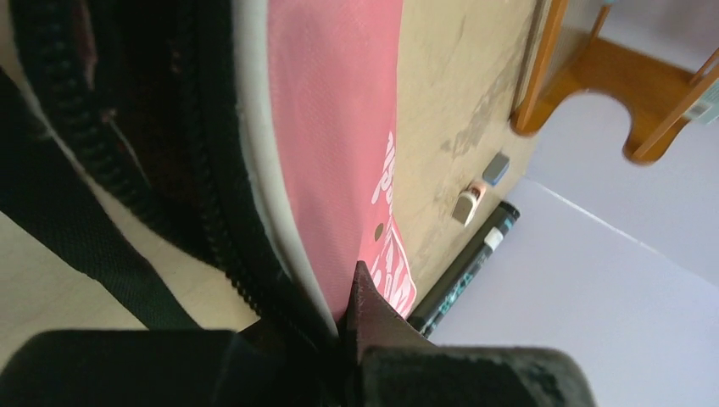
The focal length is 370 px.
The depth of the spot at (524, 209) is 94.9 centimeters.
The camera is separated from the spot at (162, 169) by 6.1 centimeters.
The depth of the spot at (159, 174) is 6.1 centimeters.
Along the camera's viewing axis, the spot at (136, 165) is 6.1 centimeters out.
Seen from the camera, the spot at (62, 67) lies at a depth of 5.2 centimeters.
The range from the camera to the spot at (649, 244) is 83.9 centimeters.
